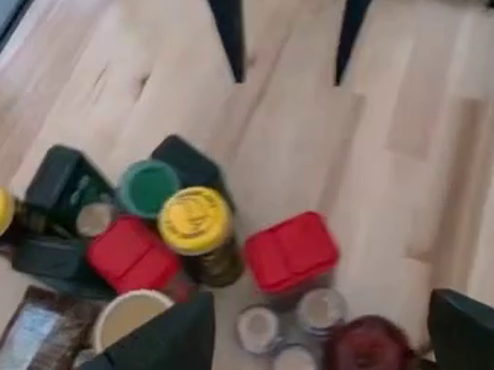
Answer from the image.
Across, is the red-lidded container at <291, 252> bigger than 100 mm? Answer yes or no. no
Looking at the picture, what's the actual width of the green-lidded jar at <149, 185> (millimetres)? ~38 mm
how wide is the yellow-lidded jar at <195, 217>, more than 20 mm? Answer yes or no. yes
